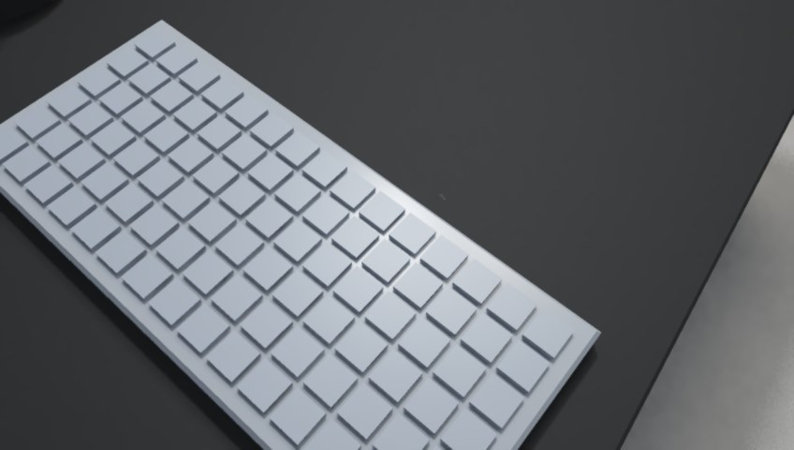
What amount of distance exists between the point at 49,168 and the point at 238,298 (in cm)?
12.3

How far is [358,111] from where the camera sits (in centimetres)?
35.3

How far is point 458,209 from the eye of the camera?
1.052 ft

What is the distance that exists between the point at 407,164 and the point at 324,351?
0.116m

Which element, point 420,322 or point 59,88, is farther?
point 59,88

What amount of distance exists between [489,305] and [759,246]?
3.398 ft

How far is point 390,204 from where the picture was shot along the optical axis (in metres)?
0.301

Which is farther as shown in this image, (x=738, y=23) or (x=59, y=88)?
(x=738, y=23)

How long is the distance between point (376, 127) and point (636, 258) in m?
0.152

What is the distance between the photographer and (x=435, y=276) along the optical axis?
285mm

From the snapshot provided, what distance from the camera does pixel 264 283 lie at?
279 mm

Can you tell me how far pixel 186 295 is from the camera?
27.5 centimetres

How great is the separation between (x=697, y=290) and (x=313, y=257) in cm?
18.3

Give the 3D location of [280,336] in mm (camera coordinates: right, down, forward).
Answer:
(-50, 48, 269)

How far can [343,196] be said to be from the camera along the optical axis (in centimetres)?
30.3

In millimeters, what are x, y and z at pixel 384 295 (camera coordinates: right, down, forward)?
(-6, 31, 277)

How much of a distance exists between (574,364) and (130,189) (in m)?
0.222

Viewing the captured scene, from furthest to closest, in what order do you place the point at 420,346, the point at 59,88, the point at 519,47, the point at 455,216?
the point at 519,47 > the point at 59,88 > the point at 455,216 > the point at 420,346

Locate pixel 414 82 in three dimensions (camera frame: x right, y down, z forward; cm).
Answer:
(1.0, -8.4, 36.6)

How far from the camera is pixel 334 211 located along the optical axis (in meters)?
0.299

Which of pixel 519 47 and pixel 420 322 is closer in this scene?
pixel 420 322

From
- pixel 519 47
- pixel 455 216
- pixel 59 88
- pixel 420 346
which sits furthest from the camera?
pixel 519 47

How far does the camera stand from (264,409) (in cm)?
25.0
